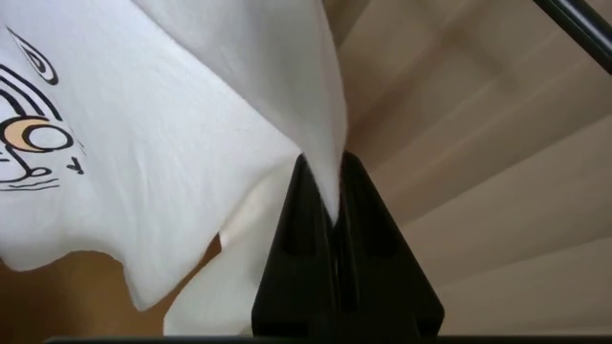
Input: am i right that the surface at (573, 163) is further from camera than the surface at (510, 192)
A: Yes B: No
Output: B
Input: Is the surface at (557, 225) nearer than 0.28 meters to the camera or not?
A: No B: Yes
Output: A
Input: Could you estimate how far the surface at (392, 76) is from the camera?
A: 0.373 meters B: 0.588 meters
Output: B
Input: What is the depth value of the surface at (480, 22)?
A: 0.456 meters B: 0.318 meters
Output: A
Input: Estimate the true distance between the surface at (480, 22) and the surface at (392, 76).
A: 0.167 meters B: 0.095 meters C: 0.031 meters D: 0.054 meters
Output: A
Input: What's the distance from my viewpoint to the surface at (460, 25)?
A: 0.283 meters B: 0.794 meters C: 0.474 meters D: 0.169 meters
Output: C
Input: i need the depth for the surface at (582, 116)
A: 0.436 meters B: 0.953 meters C: 0.091 meters D: 0.200 meters
Output: A
